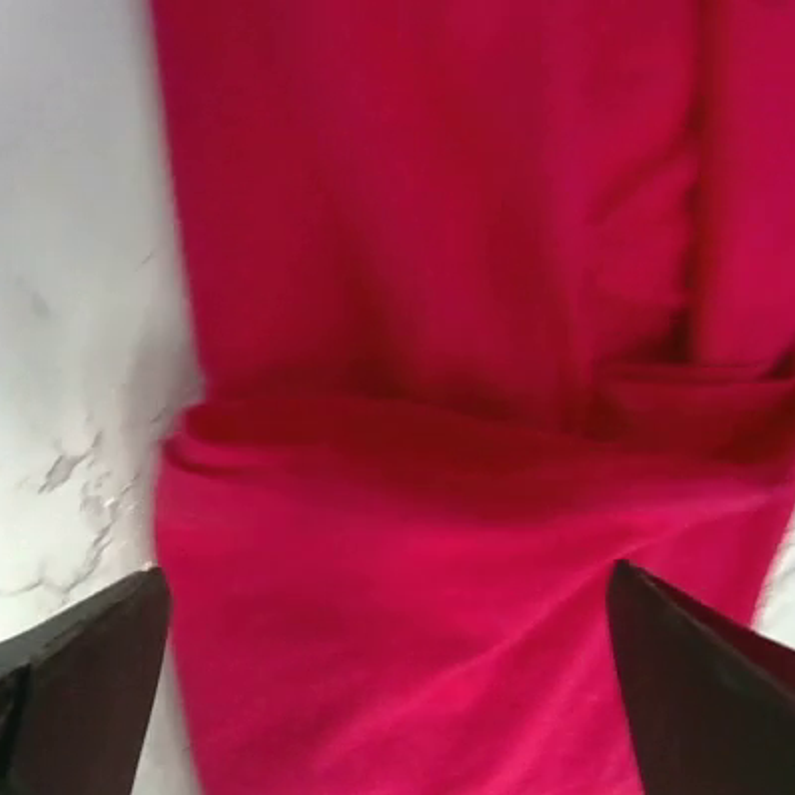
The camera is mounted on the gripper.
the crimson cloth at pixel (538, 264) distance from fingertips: 0.09 m
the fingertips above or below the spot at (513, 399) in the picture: below
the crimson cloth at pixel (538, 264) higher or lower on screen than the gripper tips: higher
